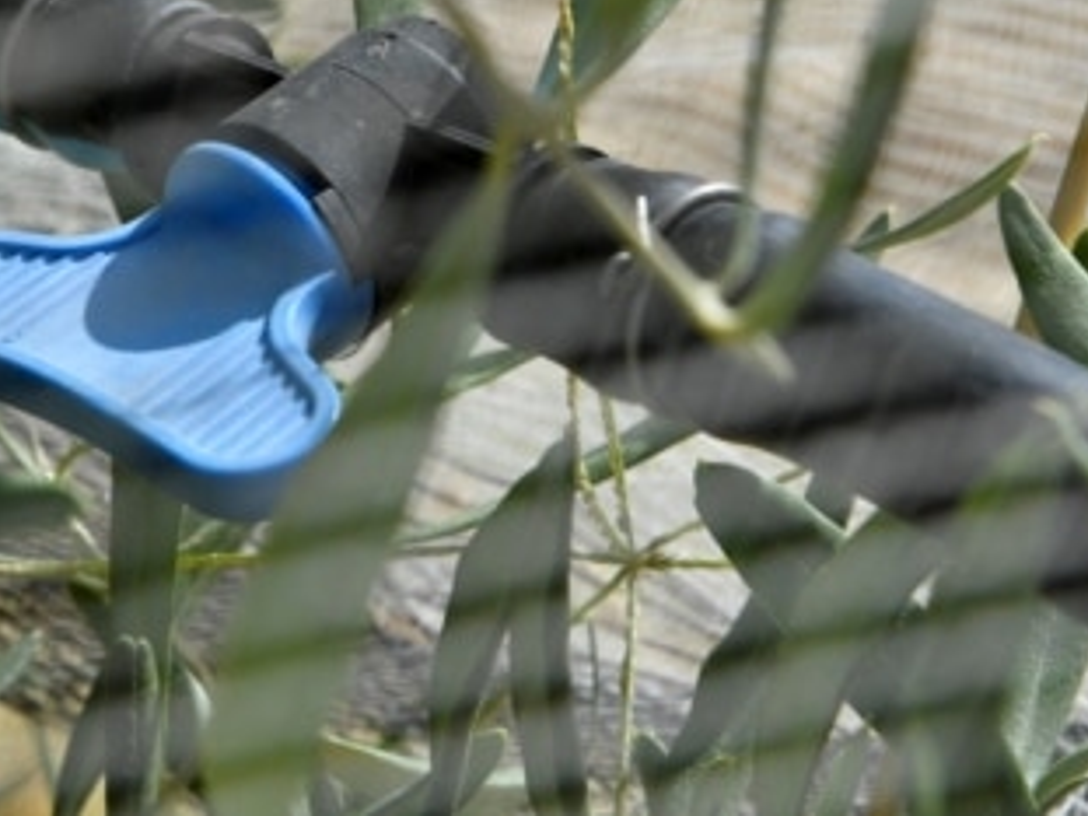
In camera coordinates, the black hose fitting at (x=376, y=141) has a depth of 15.6in.
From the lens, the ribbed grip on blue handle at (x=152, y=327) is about 14.9in away.
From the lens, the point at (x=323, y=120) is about 15.5in away.
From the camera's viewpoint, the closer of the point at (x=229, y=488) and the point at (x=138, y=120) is the point at (x=229, y=488).
